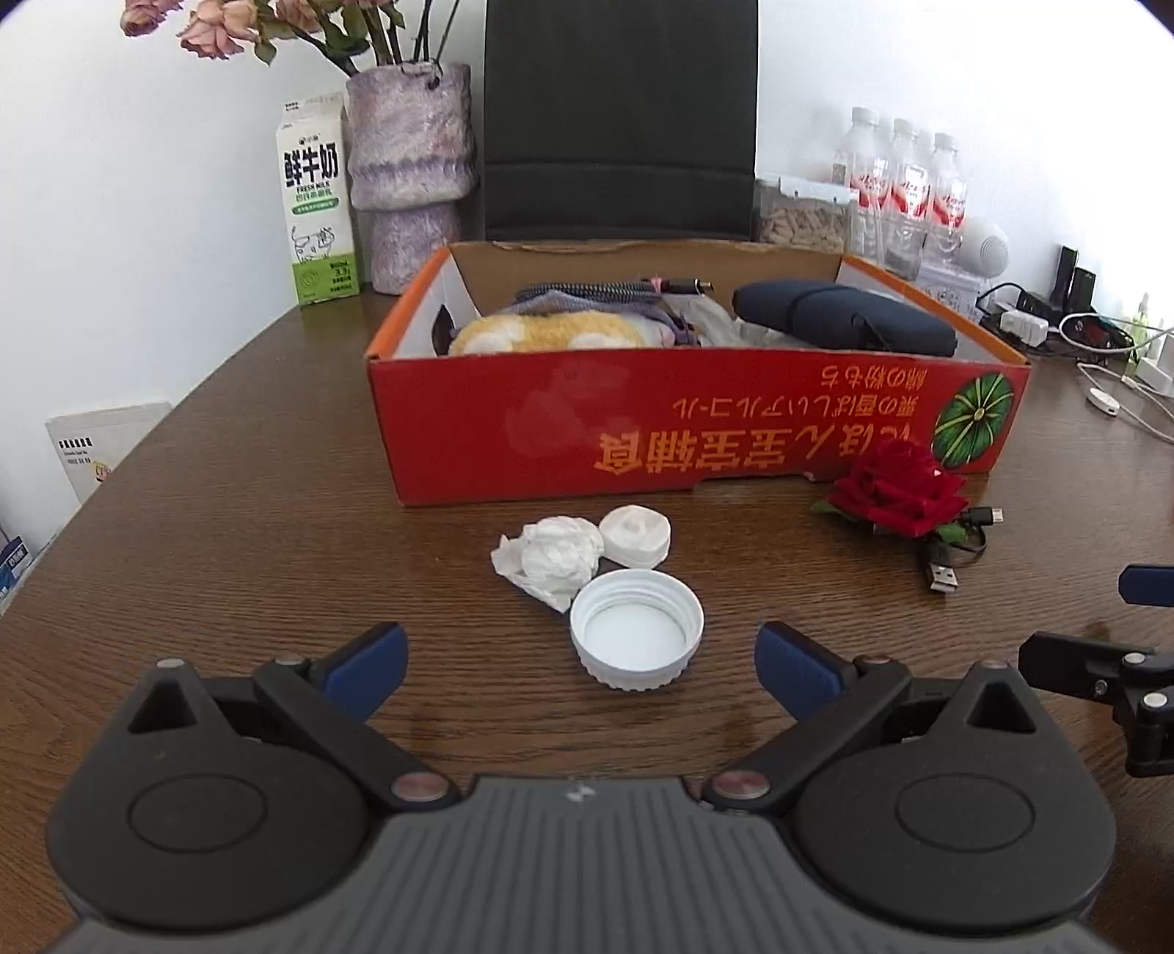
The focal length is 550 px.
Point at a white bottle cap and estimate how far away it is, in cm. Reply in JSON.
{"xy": [637, 624], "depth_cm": 16.8}
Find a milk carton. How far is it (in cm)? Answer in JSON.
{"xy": [312, 153], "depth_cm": 42.7}
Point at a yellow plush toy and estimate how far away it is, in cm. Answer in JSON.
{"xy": [580, 329], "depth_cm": 24.5}
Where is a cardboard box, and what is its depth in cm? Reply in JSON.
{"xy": [564, 422], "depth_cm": 21.2}
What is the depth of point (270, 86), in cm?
44.1
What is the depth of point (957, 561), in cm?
20.2
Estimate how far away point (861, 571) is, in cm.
20.0
